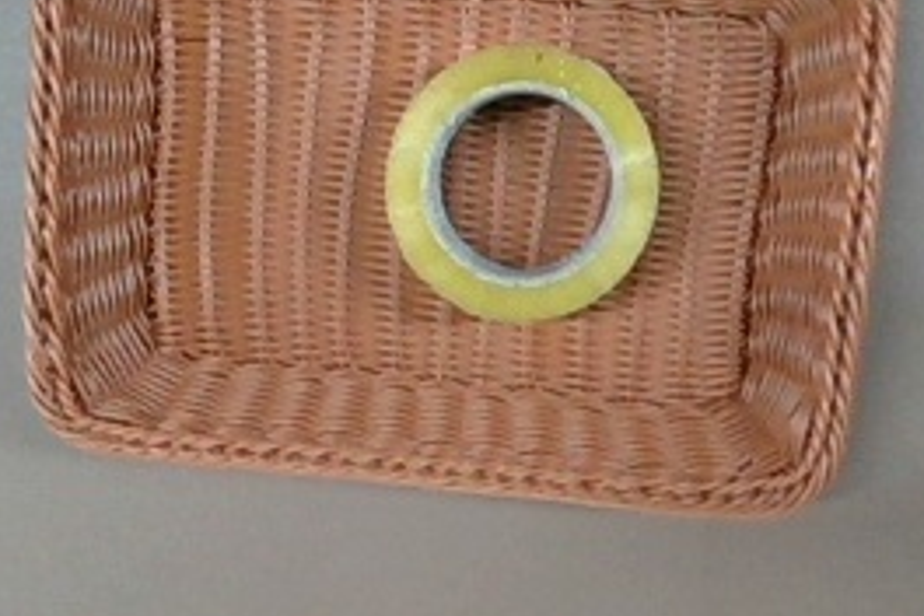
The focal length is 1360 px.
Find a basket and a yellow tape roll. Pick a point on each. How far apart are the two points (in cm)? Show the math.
Basket: pixel (239, 8), depth ≈ 59.6 cm
Yellow tape roll: pixel (488, 288), depth ≈ 56.9 cm
Difference across the image ≈ 16.7 cm
Depth difference = 59.6 - 56.9 = 2.7 cm
Total distance = √(difference across the image² + depth difference²) = √(16.7² + 2.7²) = 16.9 cm
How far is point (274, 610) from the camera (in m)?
0.649
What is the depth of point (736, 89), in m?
0.599
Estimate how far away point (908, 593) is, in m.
0.641
